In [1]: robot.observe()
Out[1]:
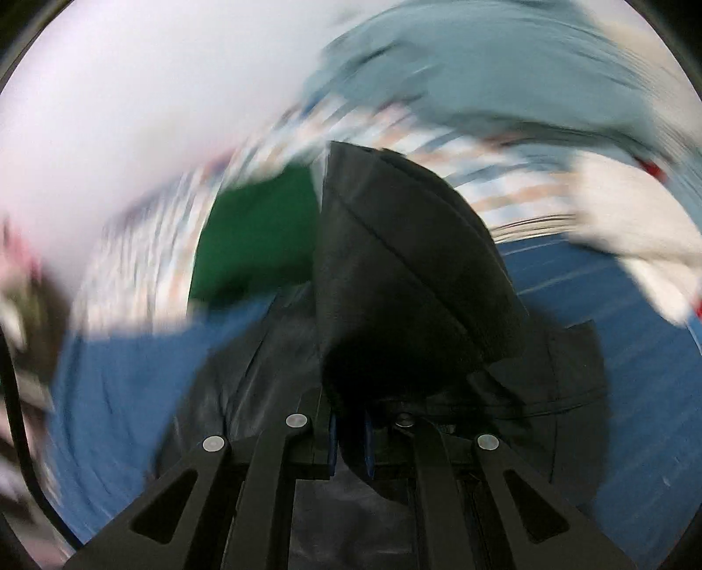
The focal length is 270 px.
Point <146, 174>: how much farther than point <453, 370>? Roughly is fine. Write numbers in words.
Six hundred forty-five millimetres

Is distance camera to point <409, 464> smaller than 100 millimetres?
Yes

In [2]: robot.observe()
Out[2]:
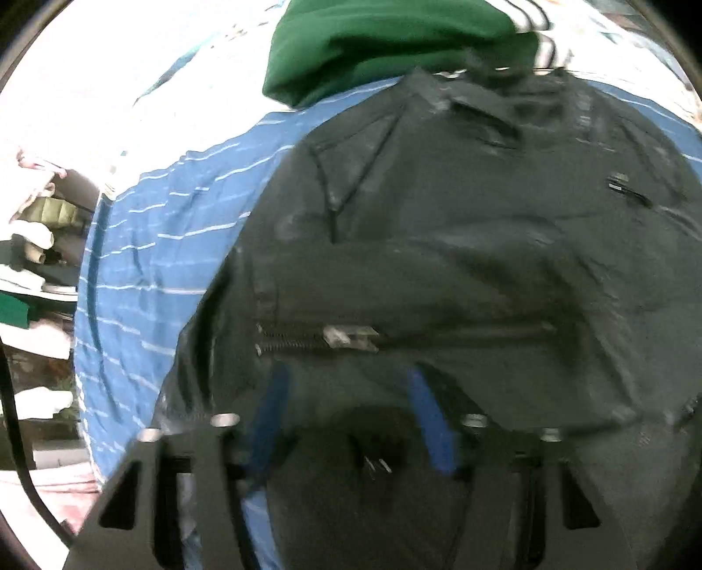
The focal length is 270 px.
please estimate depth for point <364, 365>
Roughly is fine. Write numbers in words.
One hundred twenty-one millimetres

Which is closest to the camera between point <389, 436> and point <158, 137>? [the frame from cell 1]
Point <389, 436>

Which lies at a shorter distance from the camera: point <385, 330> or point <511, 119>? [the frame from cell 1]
Point <385, 330>

